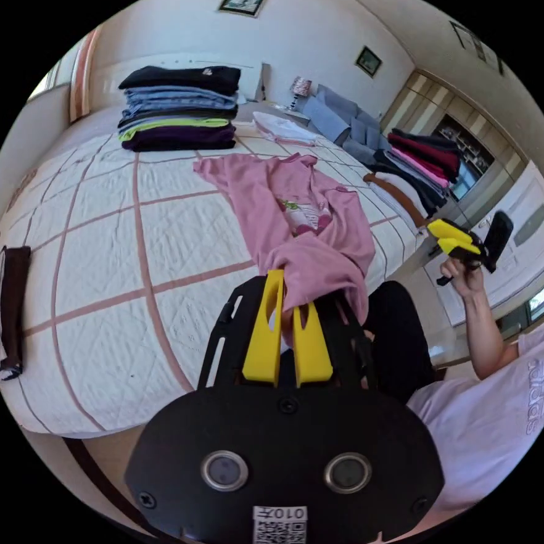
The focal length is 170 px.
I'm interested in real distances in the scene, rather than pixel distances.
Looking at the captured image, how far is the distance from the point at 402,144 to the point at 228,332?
33.46 inches

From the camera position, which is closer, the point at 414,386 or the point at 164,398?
the point at 164,398

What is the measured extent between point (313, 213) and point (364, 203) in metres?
0.307

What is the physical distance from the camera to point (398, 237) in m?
0.512

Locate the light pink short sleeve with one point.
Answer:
[279,206]

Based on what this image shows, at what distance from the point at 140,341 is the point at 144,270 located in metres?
0.099

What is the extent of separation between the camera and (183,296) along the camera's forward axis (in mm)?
215

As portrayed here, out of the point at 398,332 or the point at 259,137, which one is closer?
the point at 398,332

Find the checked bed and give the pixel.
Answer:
(106, 230)

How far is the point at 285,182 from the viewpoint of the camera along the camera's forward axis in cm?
41.7

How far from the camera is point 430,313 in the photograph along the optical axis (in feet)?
4.814

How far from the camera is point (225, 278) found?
0.248 metres

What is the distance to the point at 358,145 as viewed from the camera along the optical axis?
1841 millimetres

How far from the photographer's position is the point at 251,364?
66mm

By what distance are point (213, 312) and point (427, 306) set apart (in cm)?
232.2

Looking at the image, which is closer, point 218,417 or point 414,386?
point 218,417

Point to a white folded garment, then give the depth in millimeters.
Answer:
(285, 132), 632 millimeters

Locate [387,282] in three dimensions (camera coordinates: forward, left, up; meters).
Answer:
(0.469, -0.363, -0.034)

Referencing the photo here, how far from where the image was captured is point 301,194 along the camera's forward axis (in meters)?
0.408

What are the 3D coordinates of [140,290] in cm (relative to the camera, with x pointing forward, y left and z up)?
(19.6, 17.9, -2.5)
